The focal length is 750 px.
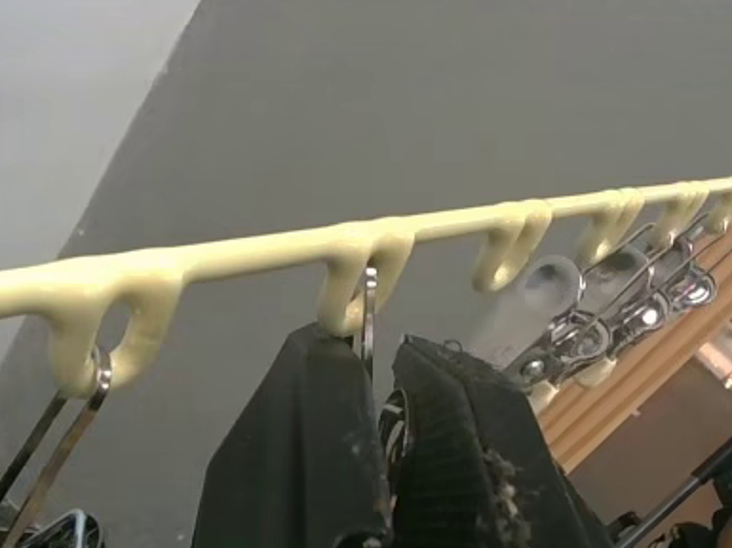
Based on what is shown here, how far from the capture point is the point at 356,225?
9.4 centimetres

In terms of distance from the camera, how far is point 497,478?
69 mm

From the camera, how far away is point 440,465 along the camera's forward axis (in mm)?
76

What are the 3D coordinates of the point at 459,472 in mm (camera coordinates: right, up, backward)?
(9, -19, -72)

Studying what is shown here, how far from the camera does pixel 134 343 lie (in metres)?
0.082

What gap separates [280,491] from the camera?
64mm

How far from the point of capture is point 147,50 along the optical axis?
755 mm

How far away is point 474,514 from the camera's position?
6.8 cm

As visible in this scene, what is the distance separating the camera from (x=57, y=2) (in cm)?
63.6

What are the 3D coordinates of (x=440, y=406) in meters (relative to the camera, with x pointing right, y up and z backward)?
(0.008, -0.014, -0.081)

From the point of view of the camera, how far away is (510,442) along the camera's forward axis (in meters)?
0.074

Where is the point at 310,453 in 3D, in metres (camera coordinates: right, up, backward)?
(-0.005, -0.017, -0.068)
